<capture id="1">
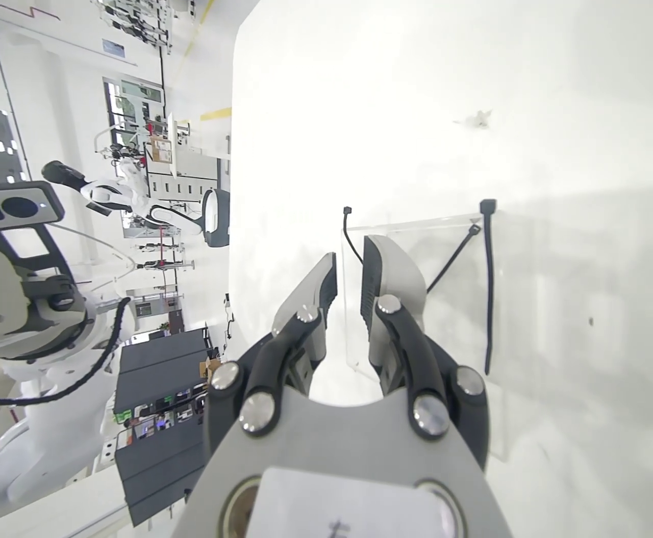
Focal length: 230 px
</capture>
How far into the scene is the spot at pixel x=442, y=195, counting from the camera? Somewhere near 13.8 centimetres.
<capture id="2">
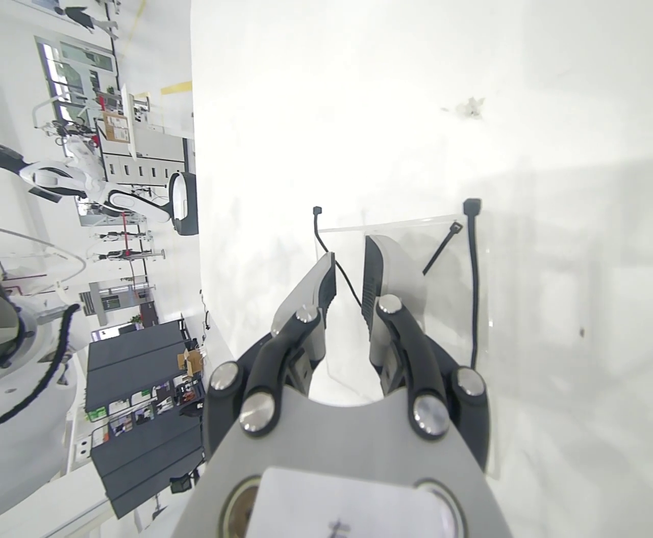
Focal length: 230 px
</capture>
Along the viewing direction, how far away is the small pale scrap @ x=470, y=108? 10.8 centimetres or so.
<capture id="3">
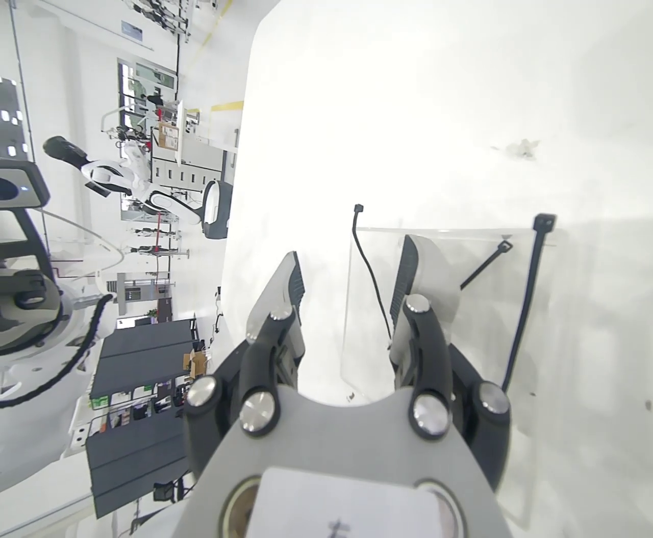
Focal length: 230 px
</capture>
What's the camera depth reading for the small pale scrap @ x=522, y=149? Roughly 10.7 centimetres.
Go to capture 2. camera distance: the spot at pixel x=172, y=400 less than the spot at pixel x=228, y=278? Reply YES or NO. NO.
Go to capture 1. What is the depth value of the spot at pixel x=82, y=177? Maybe 209.9 centimetres.
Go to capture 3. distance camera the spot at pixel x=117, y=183 Around 207.8 centimetres.
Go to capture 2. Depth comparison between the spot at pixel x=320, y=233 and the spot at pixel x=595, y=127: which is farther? Probably the spot at pixel x=320, y=233.
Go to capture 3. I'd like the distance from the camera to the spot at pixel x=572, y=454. Estimated at 9.0 centimetres.
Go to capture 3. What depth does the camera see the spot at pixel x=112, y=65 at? Its depth is about 431.5 centimetres.
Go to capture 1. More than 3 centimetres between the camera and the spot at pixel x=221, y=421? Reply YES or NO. YES.
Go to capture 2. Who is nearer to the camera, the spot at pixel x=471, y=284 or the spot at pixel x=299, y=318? The spot at pixel x=299, y=318 sits closer.
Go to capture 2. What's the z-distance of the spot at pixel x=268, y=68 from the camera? Roughly 22.9 centimetres.
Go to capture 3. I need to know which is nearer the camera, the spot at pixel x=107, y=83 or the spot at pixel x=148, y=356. The spot at pixel x=148, y=356, by the look of it.
